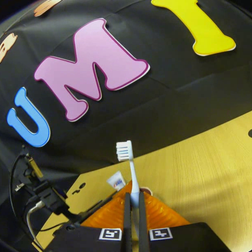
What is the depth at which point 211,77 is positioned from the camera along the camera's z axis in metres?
0.320

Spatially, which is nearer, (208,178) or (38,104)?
(208,178)

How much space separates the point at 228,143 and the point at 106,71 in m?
0.458

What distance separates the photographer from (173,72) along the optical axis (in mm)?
344

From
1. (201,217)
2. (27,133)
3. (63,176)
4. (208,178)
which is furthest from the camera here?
(63,176)

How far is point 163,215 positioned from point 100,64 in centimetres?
43.7

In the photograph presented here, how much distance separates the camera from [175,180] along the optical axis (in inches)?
12.95

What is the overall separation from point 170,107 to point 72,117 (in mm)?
376

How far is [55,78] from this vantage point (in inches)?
16.48

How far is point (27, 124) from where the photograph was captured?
1.879 feet

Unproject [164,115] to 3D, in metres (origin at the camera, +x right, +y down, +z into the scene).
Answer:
(0.130, -0.043, 0.434)

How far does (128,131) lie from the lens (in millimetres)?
503

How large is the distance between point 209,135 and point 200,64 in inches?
10.94

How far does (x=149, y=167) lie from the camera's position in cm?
47.0

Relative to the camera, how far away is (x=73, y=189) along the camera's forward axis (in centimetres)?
68.9

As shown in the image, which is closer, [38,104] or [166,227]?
[166,227]

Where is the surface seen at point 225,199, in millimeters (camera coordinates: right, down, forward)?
(210, 169, 173)
